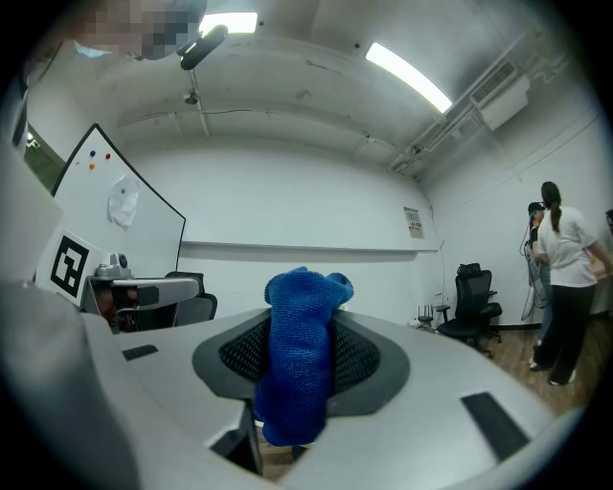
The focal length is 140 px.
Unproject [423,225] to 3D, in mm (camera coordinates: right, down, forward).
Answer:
(2111, -262, 2130)

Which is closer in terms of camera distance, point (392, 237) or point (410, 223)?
point (392, 237)

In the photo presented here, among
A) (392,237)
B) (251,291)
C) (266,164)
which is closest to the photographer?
(251,291)

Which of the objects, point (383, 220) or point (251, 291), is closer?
point (251, 291)

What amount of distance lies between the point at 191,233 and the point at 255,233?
26.50 inches

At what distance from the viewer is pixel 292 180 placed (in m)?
1.691

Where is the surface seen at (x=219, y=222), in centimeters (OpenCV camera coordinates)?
(-86.7, -18.0, 134.0)

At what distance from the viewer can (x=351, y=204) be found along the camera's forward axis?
1811 mm

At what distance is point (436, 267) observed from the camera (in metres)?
2.034

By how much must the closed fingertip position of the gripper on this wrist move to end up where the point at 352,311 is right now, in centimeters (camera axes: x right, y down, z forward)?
(57.6, 79.6, 145.6)

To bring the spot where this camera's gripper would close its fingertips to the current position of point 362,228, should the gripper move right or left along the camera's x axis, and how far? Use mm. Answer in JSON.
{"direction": "right", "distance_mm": 734}

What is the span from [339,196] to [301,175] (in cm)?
56.1

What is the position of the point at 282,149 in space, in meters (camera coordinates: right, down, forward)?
(-0.319, -1.261, 1.805)

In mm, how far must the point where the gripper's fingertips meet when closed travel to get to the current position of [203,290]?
1085

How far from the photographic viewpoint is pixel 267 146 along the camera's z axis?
1764 millimetres

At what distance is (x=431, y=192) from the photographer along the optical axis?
2228 millimetres

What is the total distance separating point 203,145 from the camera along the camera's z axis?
5.039 feet

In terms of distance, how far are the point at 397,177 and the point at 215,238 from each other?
302.6 centimetres

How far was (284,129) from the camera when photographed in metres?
1.716

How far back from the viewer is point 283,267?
152.4 cm

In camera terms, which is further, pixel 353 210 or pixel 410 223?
pixel 410 223

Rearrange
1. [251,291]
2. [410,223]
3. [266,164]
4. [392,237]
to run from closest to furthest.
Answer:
[251,291]
[266,164]
[392,237]
[410,223]

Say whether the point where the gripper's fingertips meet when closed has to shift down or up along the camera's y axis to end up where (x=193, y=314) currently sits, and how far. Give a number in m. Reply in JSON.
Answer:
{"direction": "down", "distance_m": 0.462}

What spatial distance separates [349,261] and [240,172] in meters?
1.710

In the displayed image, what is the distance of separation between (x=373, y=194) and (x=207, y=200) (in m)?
2.176

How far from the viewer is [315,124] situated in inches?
65.40

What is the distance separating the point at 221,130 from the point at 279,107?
87.6cm
